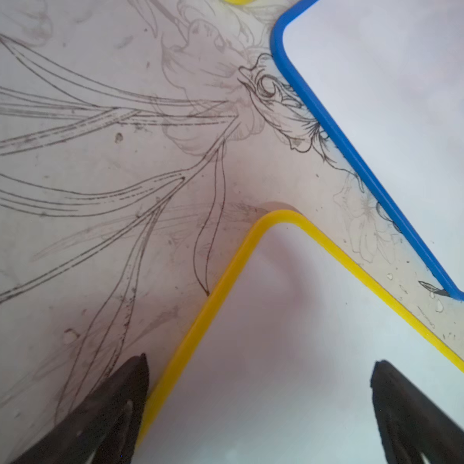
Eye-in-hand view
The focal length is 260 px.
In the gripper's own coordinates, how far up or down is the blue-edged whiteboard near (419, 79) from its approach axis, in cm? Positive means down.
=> -9.2
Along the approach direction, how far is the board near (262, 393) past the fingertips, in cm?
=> 0.7
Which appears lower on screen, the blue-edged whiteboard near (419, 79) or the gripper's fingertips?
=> the gripper's fingertips
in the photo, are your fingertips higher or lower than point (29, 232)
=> lower
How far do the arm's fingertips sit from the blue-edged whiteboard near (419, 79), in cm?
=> 20.8
